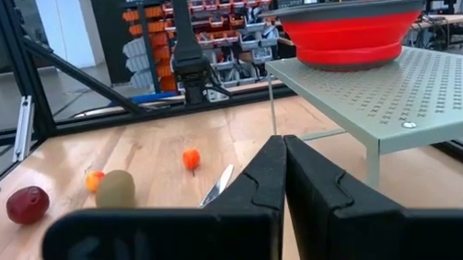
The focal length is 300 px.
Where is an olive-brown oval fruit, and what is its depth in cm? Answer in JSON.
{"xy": [115, 192], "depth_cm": 38.0}
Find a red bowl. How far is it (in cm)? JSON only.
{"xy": [346, 34], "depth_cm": 34.0}
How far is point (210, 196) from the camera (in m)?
0.41
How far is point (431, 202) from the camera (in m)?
0.35
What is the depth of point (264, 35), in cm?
238.9
